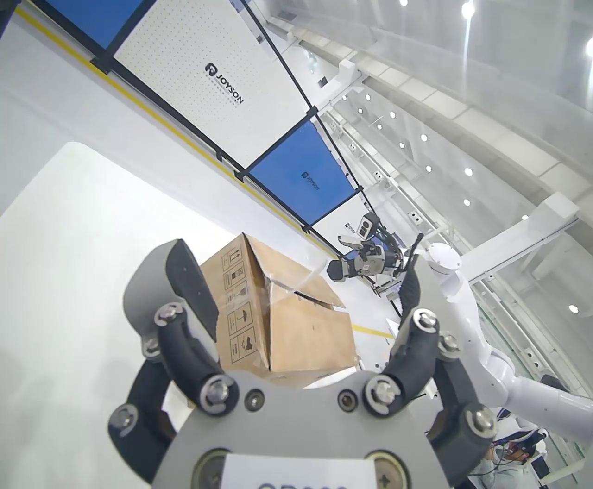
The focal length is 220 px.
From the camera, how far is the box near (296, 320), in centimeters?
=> 36.9 cm, roughly.
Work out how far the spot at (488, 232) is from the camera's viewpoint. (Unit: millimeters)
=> The camera is 6549 mm from the spot at (488, 232).
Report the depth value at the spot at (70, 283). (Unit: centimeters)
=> Around 28.2 cm.
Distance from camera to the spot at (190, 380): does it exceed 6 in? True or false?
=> False.
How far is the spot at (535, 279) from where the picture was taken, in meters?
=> That's 6.311 m.
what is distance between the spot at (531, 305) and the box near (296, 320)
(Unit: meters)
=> I get 9.394 m.
